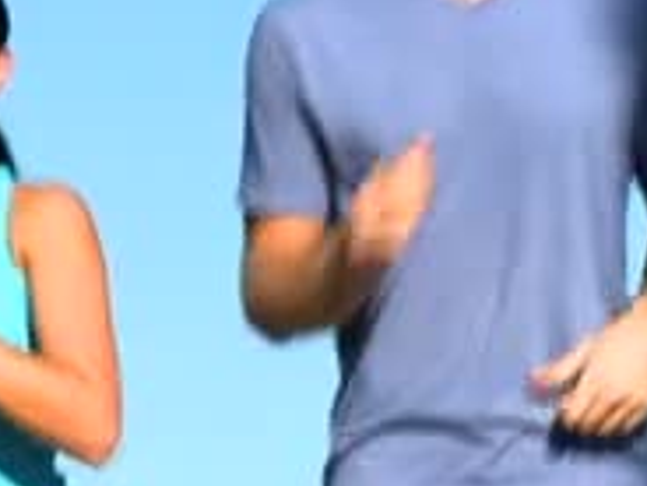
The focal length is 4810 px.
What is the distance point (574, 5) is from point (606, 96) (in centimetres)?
18

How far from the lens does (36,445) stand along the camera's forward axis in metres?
9.51

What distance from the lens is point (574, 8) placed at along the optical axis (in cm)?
795

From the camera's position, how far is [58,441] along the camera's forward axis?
367 inches

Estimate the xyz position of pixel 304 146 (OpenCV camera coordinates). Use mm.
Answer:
(-32, -160, 7979)

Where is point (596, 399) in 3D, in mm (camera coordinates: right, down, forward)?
(433, 248, 7622)

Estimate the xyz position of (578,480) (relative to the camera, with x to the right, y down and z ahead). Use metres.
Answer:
(0.41, 0.38, 7.70)

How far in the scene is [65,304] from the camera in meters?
9.49

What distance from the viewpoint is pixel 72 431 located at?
9311 mm

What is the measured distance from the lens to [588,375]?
765cm

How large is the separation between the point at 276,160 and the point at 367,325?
347 millimetres

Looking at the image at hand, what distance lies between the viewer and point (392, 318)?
7.77 meters

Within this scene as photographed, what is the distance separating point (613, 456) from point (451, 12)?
80 cm

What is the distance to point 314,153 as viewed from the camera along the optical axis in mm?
7986

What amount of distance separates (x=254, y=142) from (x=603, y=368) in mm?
777

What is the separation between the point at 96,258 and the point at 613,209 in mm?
1991

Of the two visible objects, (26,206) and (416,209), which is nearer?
(416,209)

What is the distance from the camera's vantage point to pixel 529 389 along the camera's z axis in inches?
303

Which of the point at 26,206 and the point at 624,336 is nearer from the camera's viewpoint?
the point at 624,336

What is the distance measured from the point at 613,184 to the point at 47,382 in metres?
1.77

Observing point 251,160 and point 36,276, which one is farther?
point 36,276
